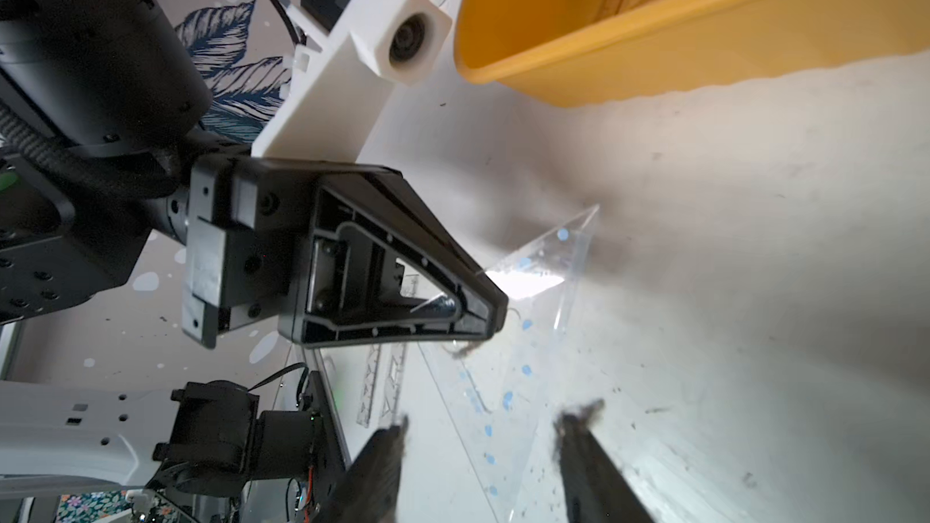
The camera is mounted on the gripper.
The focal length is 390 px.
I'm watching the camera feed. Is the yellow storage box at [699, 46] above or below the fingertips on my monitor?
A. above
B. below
A. above
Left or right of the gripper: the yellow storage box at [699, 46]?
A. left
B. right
B. right
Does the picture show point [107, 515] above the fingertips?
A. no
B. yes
A. no
